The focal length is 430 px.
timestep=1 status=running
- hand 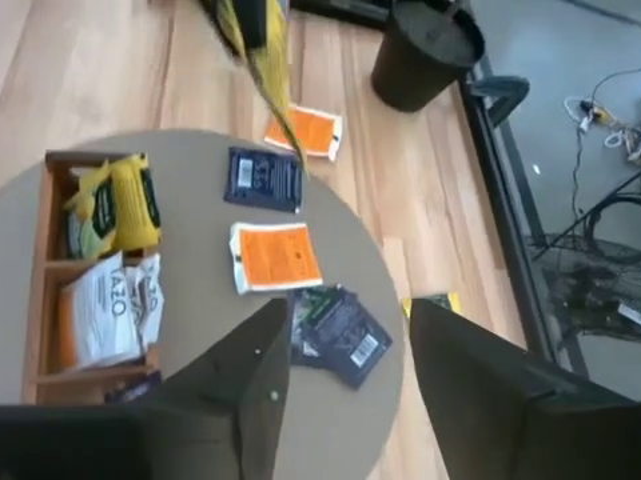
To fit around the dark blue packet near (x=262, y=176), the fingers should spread 74 mm.
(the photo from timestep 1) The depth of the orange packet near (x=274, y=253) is 399 mm.
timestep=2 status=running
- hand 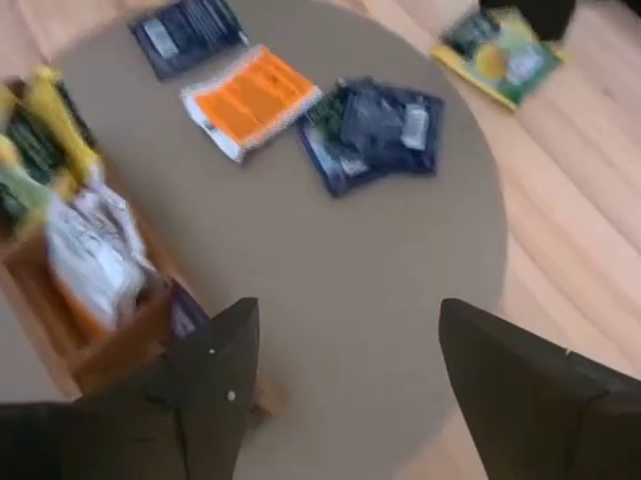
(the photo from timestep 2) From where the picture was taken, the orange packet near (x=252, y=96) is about 306 mm away.
